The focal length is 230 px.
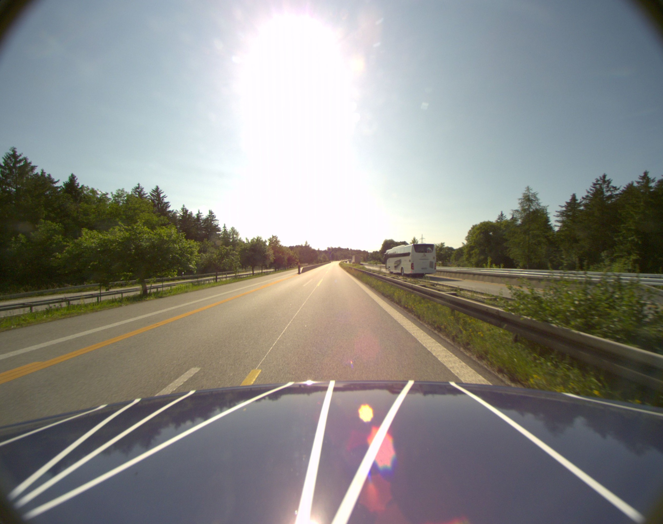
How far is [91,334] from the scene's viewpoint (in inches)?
228

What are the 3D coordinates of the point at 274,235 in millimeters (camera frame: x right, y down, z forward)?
(-12786, -6375, 50822)

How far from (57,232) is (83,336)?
118 feet

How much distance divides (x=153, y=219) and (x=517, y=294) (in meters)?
49.0

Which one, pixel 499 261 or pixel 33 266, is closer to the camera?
pixel 33 266

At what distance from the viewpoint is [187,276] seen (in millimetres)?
41032

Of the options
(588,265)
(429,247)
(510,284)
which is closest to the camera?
(510,284)

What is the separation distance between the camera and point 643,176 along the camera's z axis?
1351 inches

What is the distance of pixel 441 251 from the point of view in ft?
69.4

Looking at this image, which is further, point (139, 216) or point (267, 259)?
point (139, 216)

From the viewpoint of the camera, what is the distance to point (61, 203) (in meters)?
35.9

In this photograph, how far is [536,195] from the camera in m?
24.7

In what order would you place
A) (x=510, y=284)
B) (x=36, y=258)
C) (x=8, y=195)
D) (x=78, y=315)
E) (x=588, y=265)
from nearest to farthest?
1. (x=78, y=315)
2. (x=510, y=284)
3. (x=36, y=258)
4. (x=8, y=195)
5. (x=588, y=265)

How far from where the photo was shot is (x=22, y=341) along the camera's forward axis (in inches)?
213

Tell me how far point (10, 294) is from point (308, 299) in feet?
107

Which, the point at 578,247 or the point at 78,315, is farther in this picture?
the point at 578,247

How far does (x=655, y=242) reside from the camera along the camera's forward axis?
109 feet

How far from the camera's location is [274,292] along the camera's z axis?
13033 millimetres

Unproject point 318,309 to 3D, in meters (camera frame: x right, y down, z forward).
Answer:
(-0.52, 1.59, 8.21)

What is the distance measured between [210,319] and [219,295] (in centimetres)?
553

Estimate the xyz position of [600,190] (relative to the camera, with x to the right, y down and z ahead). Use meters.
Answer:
(59.55, -16.42, 51.83)

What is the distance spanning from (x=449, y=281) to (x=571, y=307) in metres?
11.0

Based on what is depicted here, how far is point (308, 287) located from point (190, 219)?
65.0 meters
